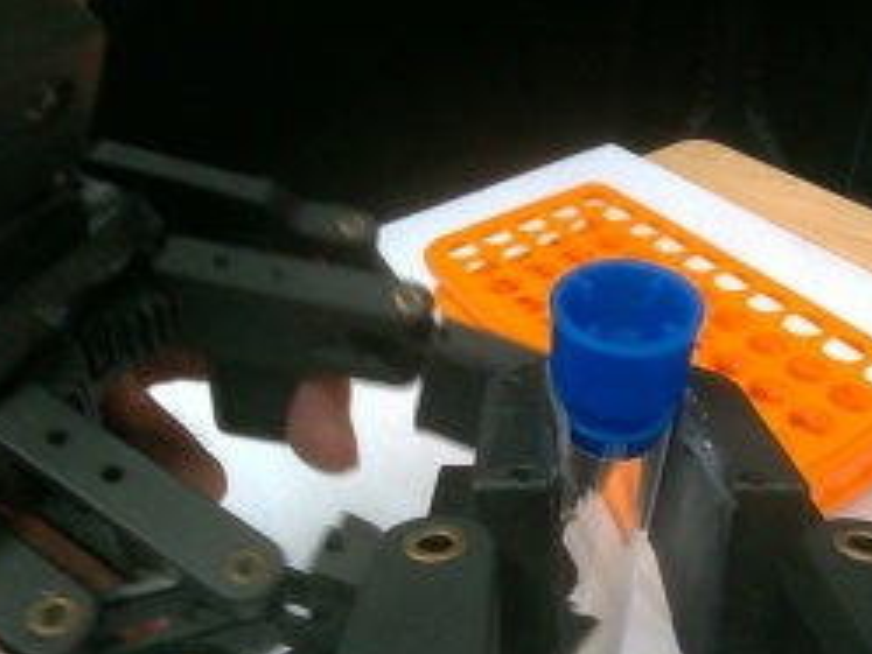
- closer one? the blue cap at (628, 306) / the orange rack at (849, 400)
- The blue cap is in front.
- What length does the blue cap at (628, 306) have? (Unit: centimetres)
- Around 1.9 cm long.
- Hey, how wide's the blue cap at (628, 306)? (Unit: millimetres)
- Maybe 12 mm.
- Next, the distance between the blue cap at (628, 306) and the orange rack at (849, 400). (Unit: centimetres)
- Roughly 26.5 cm in a straight line.
